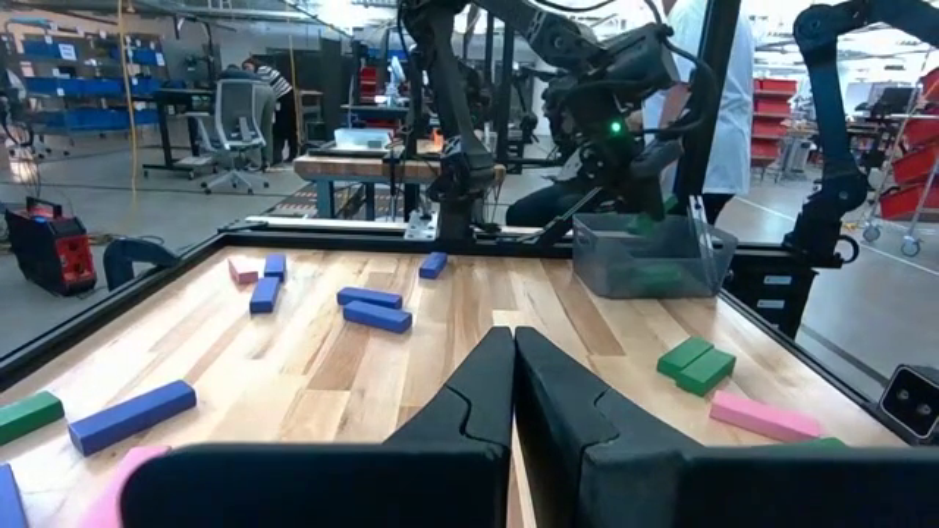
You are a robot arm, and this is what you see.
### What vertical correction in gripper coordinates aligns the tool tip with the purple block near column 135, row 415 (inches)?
You'd move 6.4 inches down.

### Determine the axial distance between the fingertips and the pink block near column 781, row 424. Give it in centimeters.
21.1 centimeters ahead.

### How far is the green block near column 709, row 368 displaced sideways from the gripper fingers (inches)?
Should be 8.3 inches to the right.

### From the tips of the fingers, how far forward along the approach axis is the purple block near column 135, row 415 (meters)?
It's 0.188 meters.

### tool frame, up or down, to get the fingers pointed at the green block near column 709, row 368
Move the gripper down.

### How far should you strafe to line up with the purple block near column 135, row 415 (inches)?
About 10.1 inches to the left, I think.

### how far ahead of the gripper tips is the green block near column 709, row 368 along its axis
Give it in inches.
11.4 inches more.

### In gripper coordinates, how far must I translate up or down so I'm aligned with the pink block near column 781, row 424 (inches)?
The gripper should go 7.4 inches down.

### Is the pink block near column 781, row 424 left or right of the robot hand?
Right, judging by the image.

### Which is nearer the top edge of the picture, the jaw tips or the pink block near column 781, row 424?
The jaw tips are closer to the top edge than the pink block near column 781, row 424.

